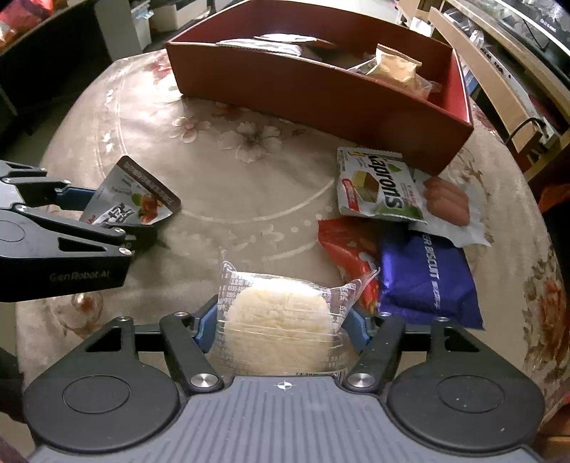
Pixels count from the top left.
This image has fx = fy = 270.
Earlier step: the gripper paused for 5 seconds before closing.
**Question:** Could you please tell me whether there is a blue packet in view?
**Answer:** Yes, there is.

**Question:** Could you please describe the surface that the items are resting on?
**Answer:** They are on a beige surface with a floral pattern.

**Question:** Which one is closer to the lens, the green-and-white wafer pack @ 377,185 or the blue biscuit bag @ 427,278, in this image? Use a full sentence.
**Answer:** The nearer to the camera, of the green-and-white wafer pack @ 377,185 and the blue biscuit bag @ 427,278, is the blue biscuit bag.

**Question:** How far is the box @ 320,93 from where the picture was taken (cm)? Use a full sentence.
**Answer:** The camera's distance to the box @ 320,93 comes out to 18.6 cm.

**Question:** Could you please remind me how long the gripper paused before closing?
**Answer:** 5 seconds

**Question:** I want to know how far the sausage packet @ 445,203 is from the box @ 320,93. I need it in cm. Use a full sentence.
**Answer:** The straight-line distance between the sausage packet @ 445,203 and the box @ 320,93 is 12.8 cm.

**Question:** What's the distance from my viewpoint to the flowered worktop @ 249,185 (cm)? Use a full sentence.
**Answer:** Looking through the camera, the flowered worktop @ 249,185 is about 20.0 cm away.

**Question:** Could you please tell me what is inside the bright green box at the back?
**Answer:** The box at the back is red rather than green, and it holds some packaged items.

